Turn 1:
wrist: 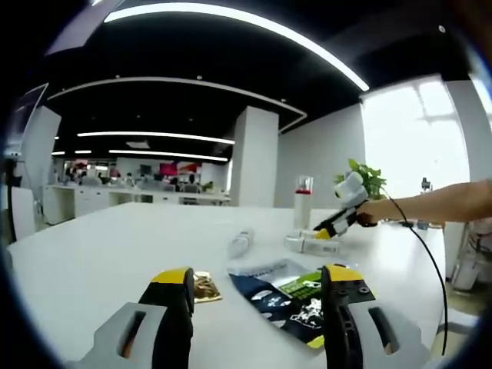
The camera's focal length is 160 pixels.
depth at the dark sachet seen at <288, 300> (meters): 0.14
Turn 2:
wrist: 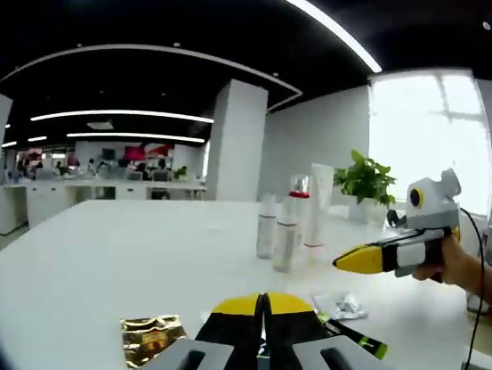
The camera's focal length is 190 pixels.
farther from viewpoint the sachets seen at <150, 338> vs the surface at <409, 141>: surface at <409, 141>
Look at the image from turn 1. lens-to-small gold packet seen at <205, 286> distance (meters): 0.17
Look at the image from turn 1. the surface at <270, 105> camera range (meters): 2.92
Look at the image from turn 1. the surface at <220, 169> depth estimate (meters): 5.43
